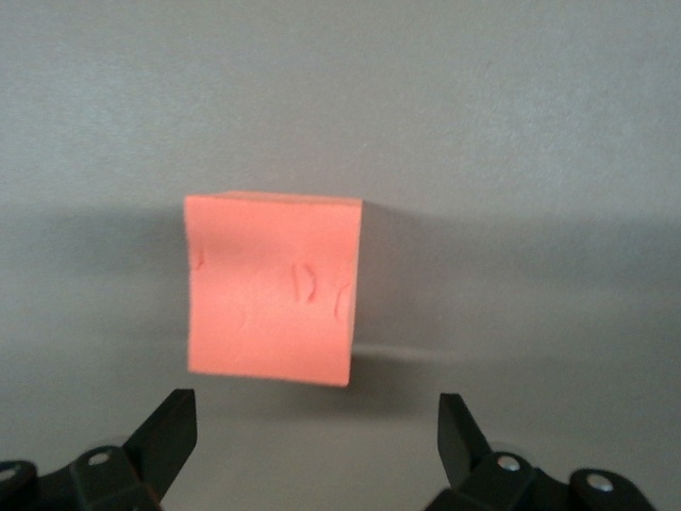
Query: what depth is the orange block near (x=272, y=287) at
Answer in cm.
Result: approximately 13.5cm
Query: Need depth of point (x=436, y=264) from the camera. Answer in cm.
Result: approximately 18.9cm
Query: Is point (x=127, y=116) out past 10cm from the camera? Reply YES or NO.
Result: YES
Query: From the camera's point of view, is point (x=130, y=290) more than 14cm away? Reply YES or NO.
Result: YES
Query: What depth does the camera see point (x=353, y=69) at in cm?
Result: approximately 17.7cm
